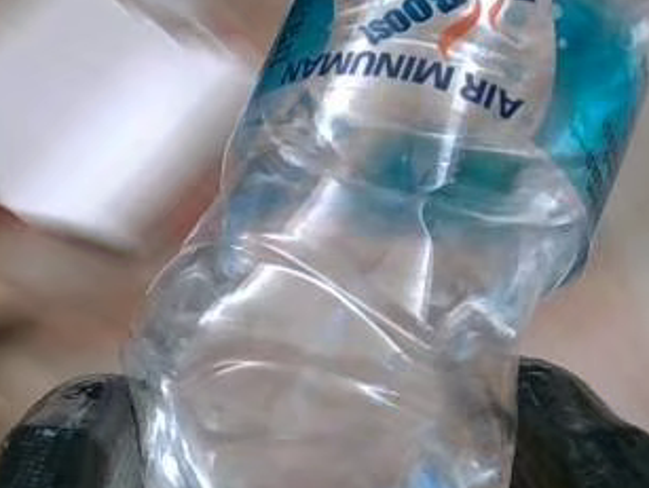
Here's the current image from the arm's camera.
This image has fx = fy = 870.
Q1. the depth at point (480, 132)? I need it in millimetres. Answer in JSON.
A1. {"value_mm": 102}

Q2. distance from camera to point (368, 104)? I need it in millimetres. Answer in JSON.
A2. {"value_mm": 104}

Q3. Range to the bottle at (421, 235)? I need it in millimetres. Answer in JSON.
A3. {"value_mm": 97}

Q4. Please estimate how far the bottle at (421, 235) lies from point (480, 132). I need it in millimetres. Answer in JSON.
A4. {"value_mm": 14}

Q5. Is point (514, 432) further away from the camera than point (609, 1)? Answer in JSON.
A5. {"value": false}

